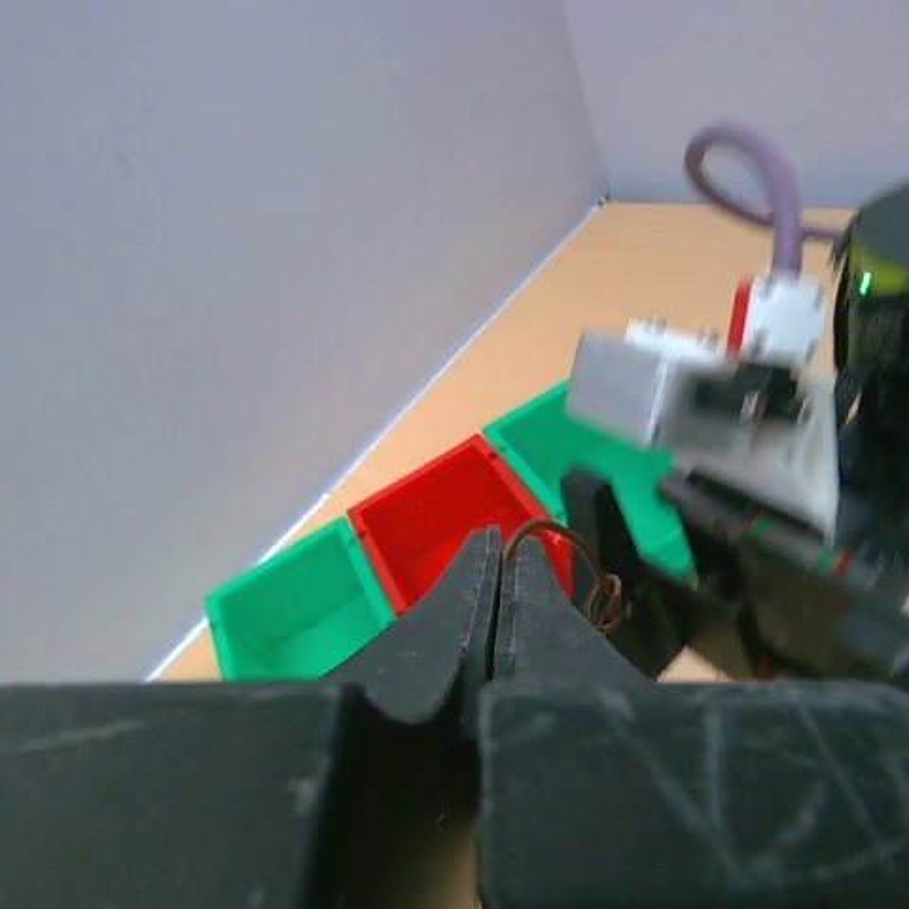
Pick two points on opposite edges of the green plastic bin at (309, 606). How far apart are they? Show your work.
Real size: about 11.7 cm
Edges: (217, 659), (371, 573)
Size in pixels = sqrt((371 - 217)^2 + (659 - 573)^2) = 176 px
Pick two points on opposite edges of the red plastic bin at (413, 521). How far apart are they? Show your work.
Real size: about 11.9 cm
Edges: (371, 564), (512, 471)
Size in pixels = sqrt((512 - 371)^2 + (564 - 471)^2) = 169 px
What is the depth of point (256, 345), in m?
0.63
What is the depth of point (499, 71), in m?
0.78
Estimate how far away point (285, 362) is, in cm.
65.5
